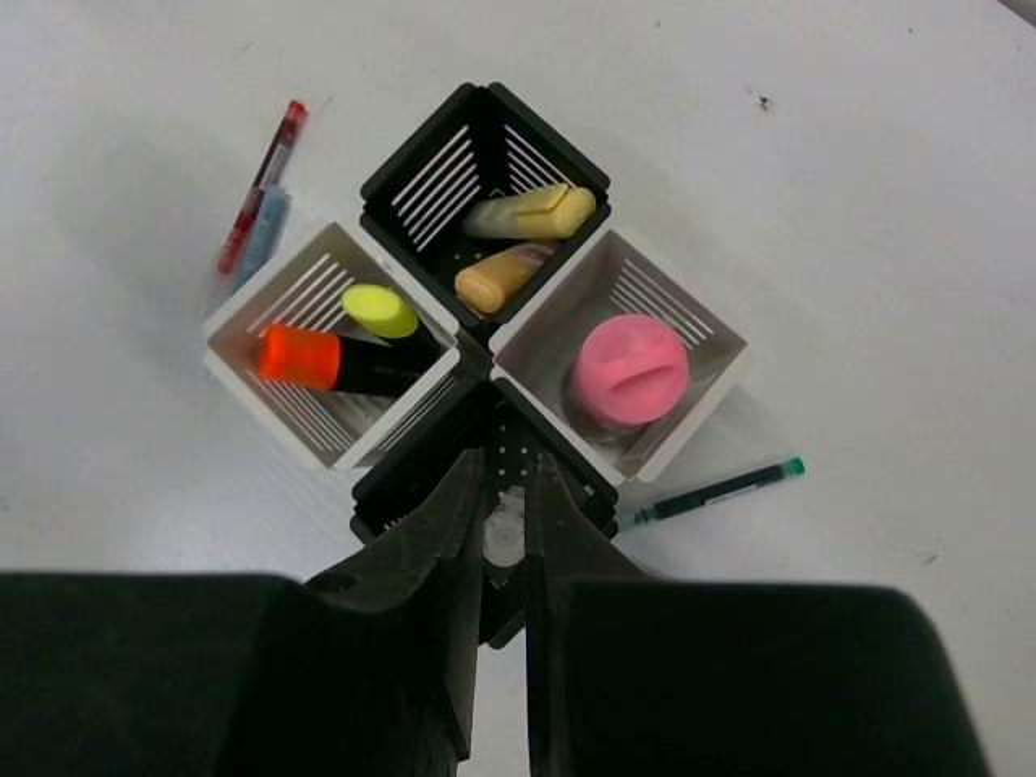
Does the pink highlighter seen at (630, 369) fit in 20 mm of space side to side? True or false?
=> False.
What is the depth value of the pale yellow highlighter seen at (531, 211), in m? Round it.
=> The z-distance from the camera to the pale yellow highlighter seen at (531, 211) is 0.28 m.
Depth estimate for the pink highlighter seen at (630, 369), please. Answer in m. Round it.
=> Relative to the camera, the pink highlighter seen at (630, 369) sits at a depth of 0.23 m.
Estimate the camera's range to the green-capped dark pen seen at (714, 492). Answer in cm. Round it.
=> In camera coordinates, the green-capped dark pen seen at (714, 492) has a depth of 35 cm.
